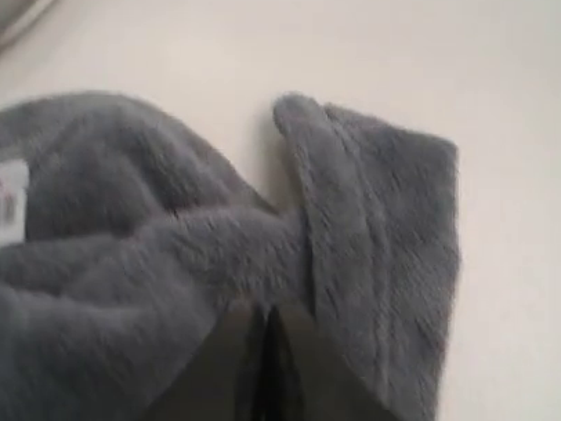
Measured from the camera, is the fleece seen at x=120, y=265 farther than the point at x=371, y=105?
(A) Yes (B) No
B
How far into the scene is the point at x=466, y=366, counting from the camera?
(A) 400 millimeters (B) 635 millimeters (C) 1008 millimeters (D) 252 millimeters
D
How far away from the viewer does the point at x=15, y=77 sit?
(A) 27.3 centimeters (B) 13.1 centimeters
A
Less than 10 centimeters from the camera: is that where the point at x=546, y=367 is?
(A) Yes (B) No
B
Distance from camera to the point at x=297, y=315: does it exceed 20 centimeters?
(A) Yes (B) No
B
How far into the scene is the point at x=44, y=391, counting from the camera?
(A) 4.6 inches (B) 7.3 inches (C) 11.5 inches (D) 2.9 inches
B
